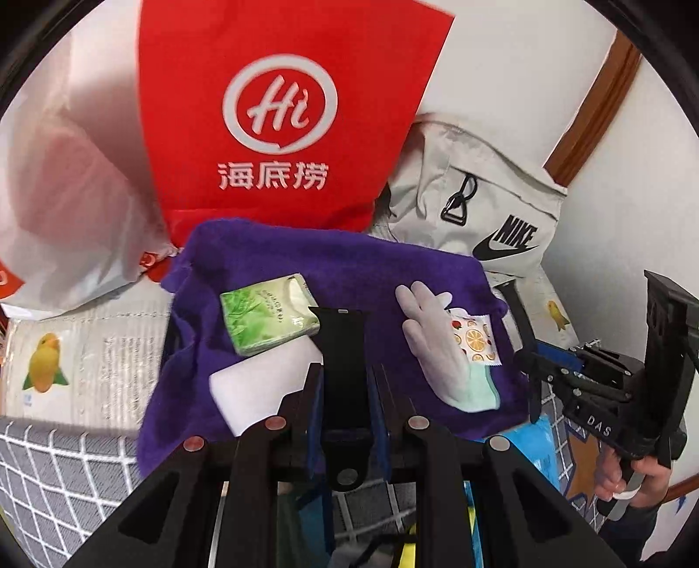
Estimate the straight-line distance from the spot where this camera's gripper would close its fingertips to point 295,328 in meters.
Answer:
0.09

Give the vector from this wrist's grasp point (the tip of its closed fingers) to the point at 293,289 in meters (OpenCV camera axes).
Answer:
(-0.043, -0.047, 0.092)

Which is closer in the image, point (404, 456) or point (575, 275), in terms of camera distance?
point (404, 456)

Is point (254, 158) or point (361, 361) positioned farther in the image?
point (254, 158)

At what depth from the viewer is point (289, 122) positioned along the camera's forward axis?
0.553 feet

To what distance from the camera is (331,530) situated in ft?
0.51

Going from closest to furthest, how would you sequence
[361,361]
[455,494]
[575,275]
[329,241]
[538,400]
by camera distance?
1. [455,494]
2. [361,361]
3. [538,400]
4. [329,241]
5. [575,275]

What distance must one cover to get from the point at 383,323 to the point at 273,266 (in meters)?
0.12

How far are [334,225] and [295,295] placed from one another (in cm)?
10.1

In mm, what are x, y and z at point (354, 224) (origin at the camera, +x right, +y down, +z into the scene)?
(11, -88, 288)

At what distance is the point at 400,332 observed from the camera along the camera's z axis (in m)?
0.26

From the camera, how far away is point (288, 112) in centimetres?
16.1

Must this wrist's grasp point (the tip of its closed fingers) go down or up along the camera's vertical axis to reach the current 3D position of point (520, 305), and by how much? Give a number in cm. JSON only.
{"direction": "up", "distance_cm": 3.3}

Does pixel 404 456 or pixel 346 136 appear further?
pixel 346 136

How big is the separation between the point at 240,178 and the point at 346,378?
18.9 cm

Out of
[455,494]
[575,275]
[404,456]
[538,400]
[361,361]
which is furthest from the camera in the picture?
[575,275]

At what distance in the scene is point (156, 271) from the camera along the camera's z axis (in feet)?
0.75

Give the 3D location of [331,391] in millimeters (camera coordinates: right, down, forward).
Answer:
(-6, 39, 115)

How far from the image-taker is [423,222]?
0.30 metres

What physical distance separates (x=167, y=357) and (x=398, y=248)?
9.65 inches

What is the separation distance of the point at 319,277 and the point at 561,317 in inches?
17.85

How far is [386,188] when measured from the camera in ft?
1.01

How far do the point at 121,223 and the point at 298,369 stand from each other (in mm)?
210

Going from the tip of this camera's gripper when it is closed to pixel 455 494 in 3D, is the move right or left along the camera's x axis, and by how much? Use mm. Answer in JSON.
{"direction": "right", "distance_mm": 27}

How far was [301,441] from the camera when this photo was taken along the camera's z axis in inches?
2.92

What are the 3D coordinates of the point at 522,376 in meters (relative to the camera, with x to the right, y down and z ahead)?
(0.194, 0.079, 0.239)

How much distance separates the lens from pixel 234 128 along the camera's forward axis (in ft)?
0.53
